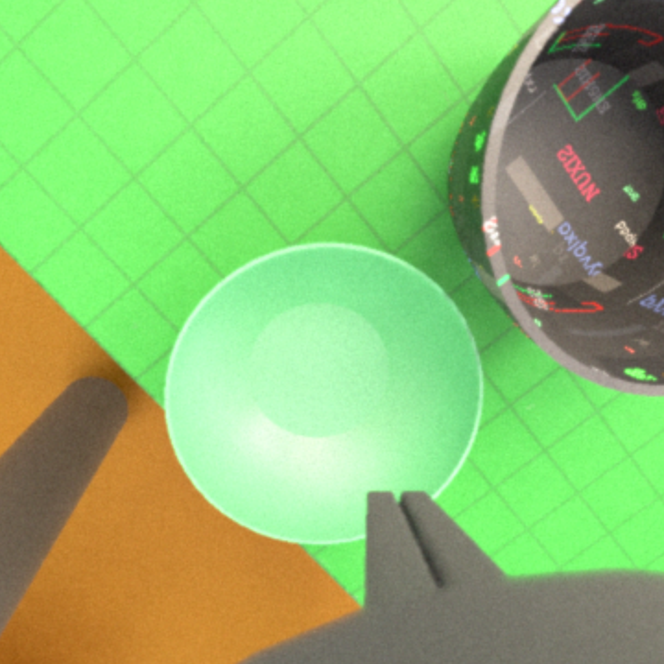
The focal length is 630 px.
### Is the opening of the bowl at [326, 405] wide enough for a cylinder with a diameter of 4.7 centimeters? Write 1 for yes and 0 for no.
1

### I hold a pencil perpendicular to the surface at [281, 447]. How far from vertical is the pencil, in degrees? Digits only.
38

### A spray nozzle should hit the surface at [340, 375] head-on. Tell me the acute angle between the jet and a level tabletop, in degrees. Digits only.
90

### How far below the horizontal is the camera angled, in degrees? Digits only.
75

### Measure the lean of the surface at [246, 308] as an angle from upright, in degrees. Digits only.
46

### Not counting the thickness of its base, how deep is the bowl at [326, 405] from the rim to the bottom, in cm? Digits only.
3.2

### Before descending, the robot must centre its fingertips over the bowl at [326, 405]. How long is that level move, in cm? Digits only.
0.7

